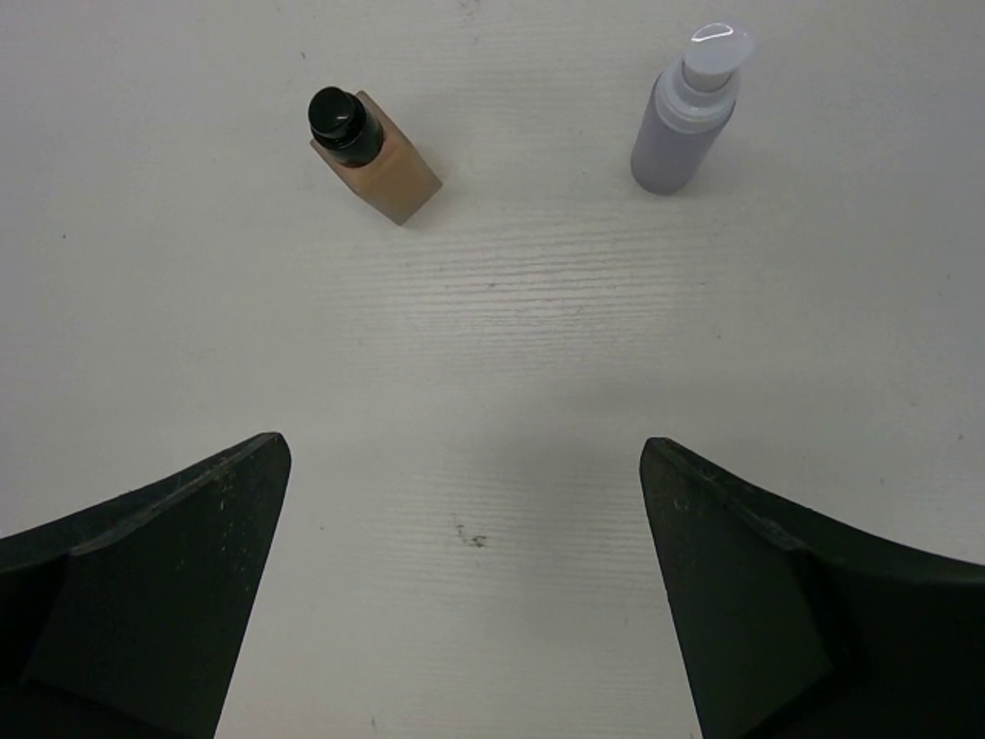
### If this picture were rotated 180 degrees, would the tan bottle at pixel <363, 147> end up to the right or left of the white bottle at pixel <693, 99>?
right

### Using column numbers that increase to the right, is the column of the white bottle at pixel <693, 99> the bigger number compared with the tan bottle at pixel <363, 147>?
yes

